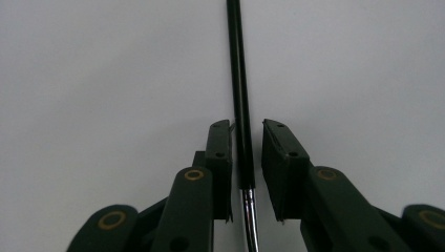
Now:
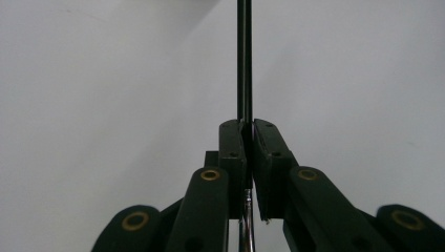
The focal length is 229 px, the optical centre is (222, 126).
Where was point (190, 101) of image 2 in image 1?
[376, 73]
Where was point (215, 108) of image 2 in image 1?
[417, 96]
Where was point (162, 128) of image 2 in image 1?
[325, 108]
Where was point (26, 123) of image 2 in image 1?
[104, 45]
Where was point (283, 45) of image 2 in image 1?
out of view
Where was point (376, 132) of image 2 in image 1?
out of view
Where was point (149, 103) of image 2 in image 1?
[308, 60]
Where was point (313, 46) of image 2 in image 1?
out of view
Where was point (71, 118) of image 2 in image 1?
[178, 54]
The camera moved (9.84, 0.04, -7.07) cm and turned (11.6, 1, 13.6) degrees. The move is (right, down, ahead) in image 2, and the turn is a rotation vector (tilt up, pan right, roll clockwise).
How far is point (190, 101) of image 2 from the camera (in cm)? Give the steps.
In image 1: (376, 73)
Lens distortion: small
With the camera's turn undone = (376, 73) rotated by (-11.6, -1, -13.6) degrees = (354, 88)
Parallax in x = 354 − 190 = 164 px
Pixels from centre = 354 − 222 = 132 px
Depth = (focal length × move right − pixels from centre × move ahead) ÷ parallax = (229 × 9.84 − 132 × (-7.07)) ÷ 164 = (2253.36 − (-933.24)) ÷ 164 = 3186.6 ÷ 164 = 19.4 cm
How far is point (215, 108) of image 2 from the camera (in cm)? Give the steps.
In image 1: (417, 96)
Lens distortion: small
With the camera's turn undone = (417, 96) rotated by (-11.6, -1, -13.6) degrees = (399, 99)
Parallax in x = 399 − 215 = 184 px
Pixels from centre = 399 − 222 = 177 px
Depth = (focal length × move right − pixels from centre × move ahead) ÷ parallax = (229 × 9.84 − 177 × (-7.07)) ÷ 184 = (2253.36 − (-1251.39)) ÷ 184 = 3504.75 ÷ 184 = 19.0 cm
